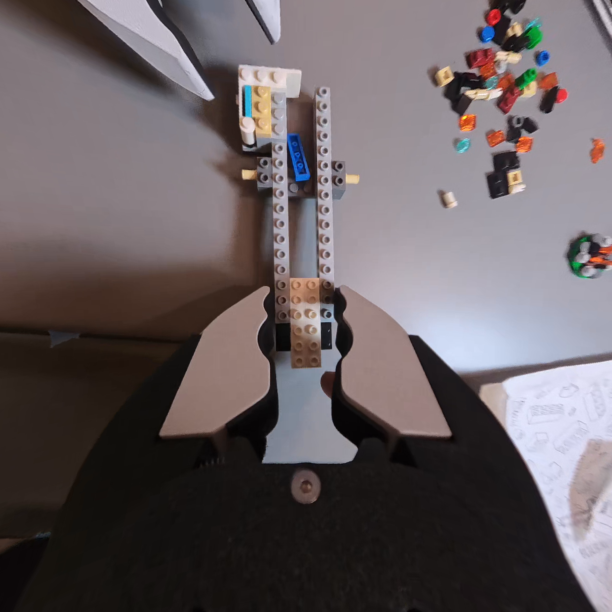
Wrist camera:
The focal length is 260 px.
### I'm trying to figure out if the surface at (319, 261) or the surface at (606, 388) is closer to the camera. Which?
The surface at (319, 261).

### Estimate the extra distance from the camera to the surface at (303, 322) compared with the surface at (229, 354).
5.0 cm.

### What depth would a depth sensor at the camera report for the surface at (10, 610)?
13.2 cm.

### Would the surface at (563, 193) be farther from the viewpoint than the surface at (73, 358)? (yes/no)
Yes.

